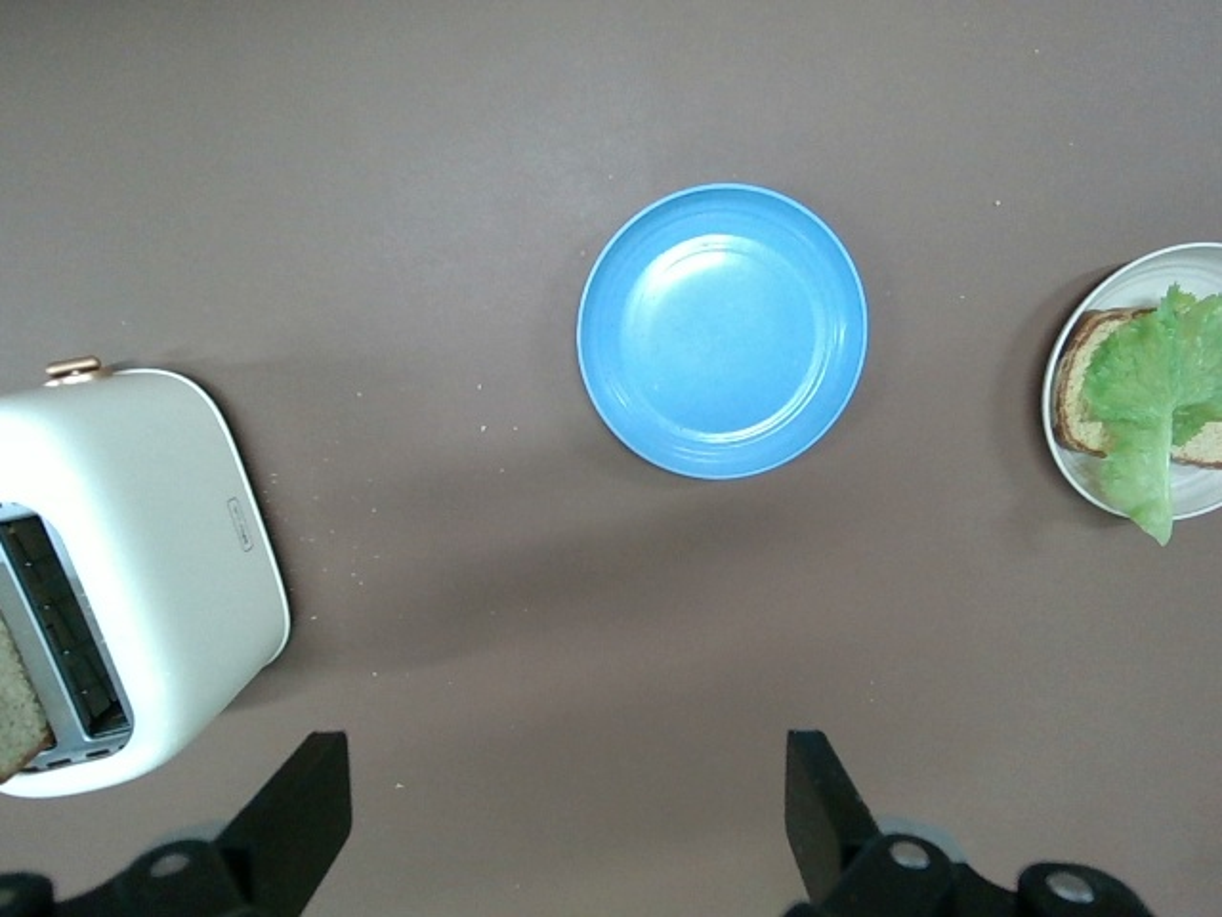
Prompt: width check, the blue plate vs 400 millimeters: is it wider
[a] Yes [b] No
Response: b

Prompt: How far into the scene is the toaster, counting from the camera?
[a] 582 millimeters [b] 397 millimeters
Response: b

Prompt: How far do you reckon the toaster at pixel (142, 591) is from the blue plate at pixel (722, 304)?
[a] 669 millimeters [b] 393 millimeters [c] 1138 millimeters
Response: b

